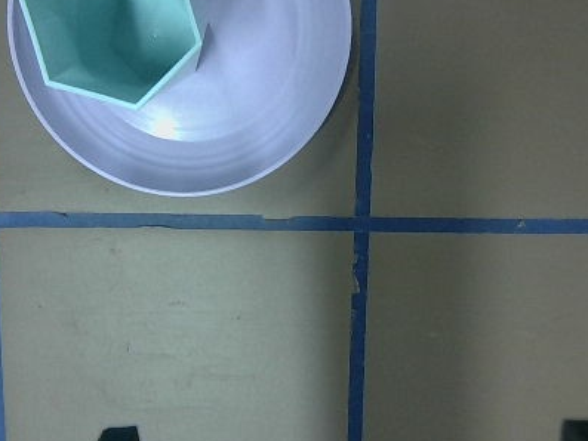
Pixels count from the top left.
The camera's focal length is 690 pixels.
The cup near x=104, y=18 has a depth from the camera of 15.8 in.
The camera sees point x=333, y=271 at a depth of 17.8 in.
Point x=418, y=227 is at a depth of 17.6 in.
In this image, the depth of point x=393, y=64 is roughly 16.8 in.
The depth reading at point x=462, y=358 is 18.2 in.
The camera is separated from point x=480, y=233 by 17.6 in.
